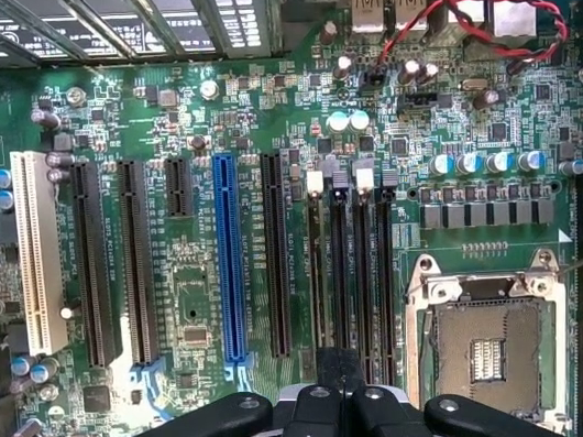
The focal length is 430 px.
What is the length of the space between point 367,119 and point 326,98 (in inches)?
0.87

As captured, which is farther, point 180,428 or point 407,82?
point 407,82

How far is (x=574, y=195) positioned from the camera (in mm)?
198

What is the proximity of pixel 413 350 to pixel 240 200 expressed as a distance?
0.106 meters

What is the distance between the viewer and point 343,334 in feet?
0.644

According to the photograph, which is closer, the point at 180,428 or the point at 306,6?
the point at 180,428

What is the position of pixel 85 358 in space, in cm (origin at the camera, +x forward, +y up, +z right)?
(19.9, -6.5, -9.6)

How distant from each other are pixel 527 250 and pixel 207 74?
6.59 inches

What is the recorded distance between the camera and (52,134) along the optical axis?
19.6cm

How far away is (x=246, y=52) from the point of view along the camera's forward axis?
190mm

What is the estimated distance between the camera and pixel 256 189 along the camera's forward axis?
0.198 m

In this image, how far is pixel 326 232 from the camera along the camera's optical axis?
0.196 metres

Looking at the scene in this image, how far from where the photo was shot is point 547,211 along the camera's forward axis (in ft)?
0.630

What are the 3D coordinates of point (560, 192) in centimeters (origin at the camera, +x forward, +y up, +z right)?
(19.8, 1.2, 12.5)

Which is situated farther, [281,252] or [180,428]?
[281,252]

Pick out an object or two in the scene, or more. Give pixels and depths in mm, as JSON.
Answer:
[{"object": "motherboard", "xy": [282, 113], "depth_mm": 197}]

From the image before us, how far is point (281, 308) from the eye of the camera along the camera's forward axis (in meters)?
0.194

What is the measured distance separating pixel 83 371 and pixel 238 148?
0.126 m
